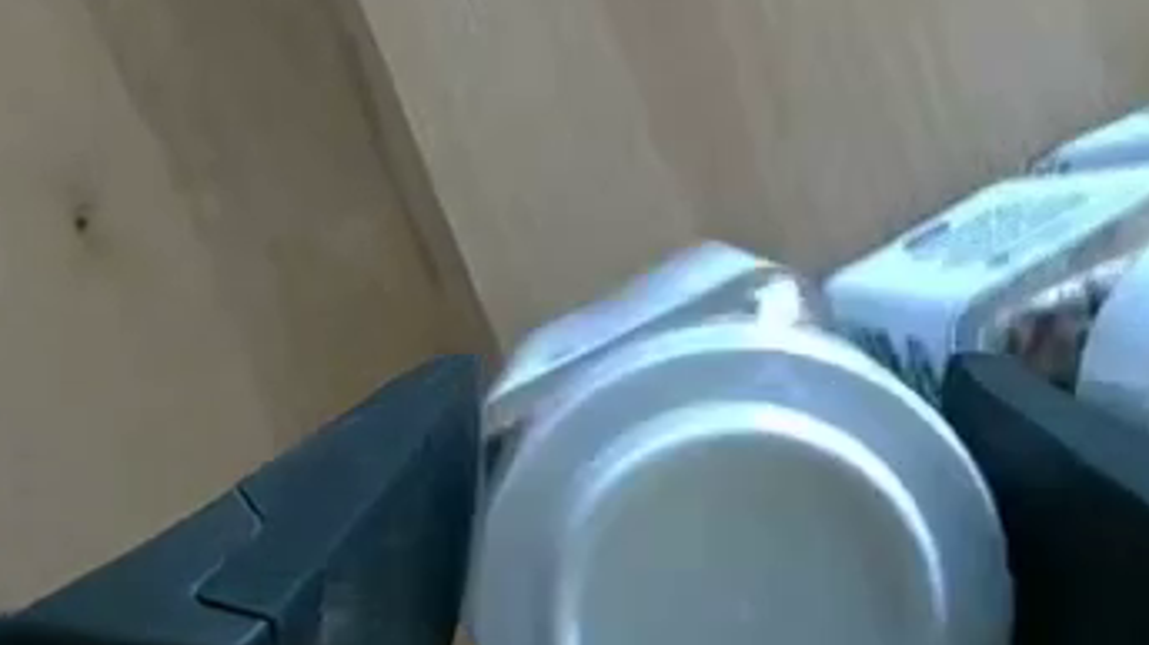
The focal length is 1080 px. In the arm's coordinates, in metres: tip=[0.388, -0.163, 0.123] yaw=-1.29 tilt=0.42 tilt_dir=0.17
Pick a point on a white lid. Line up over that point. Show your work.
White lid: at (739, 603)
Spot straight below the gripper: (720, 396)
Offset right in the picture ≈ -0.003 m
Offset up in the picture ≈ -0.013 m
Picture right, in the arm's axes = (cos(yaw), sin(yaw)) = (cos(-1.29), sin(-1.29)) = (0.277, -0.961)
Picture up, in the arm's axes = (-sin(yaw), cos(yaw)) = (0.961, 0.277)
Move = offset right × picture right + offset up × picture up = -0.003 × (0.277, -0.961) + (-0.013) × (0.961, 0.277) = (-0.013, -0.001) m
Goal = tip + move = (0.388, -0.163) + (-0.013, -0.001) = (0.375, -0.164) m
Length of the move = √((-0.013)² + (-0.001)²) = 0.013 m
Lined up before the move (within 0.02 m)? 0.013 < 0.02, so yes
